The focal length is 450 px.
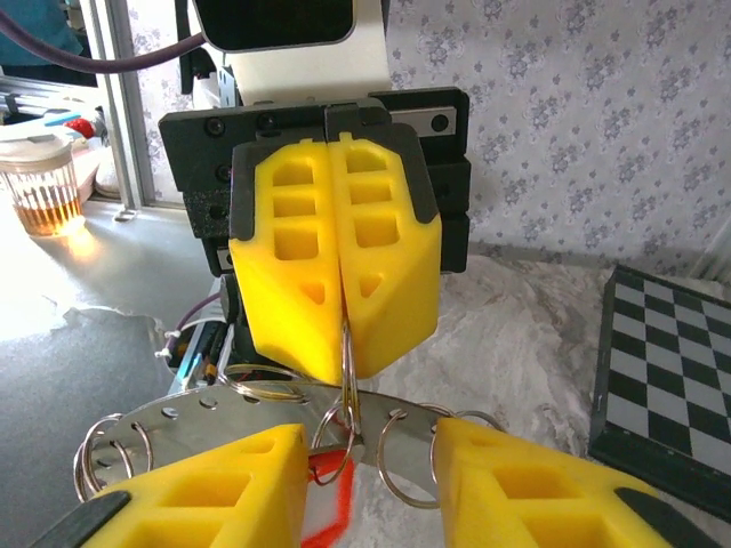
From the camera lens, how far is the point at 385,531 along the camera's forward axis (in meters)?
0.366

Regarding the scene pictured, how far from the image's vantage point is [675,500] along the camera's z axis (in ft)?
1.389

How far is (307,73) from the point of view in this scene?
143mm

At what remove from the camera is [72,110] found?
0.914 meters

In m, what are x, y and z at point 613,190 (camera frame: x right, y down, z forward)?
(0.411, -0.141, 0.738)

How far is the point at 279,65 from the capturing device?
0.141 meters

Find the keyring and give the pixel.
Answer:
(344,428)

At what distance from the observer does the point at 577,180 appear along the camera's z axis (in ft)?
2.382

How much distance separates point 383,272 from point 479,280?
0.607 meters

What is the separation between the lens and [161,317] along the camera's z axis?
1.718ft

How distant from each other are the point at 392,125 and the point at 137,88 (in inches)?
25.12

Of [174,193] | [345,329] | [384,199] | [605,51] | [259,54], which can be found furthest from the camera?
[174,193]

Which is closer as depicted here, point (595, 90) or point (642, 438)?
point (642, 438)

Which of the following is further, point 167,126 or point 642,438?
point 642,438

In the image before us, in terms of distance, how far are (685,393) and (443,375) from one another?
0.265 meters

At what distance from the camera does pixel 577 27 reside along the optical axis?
0.594 m

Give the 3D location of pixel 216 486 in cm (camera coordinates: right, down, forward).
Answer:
(-2.5, 3.5, 7.2)

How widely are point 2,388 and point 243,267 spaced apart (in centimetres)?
46.6
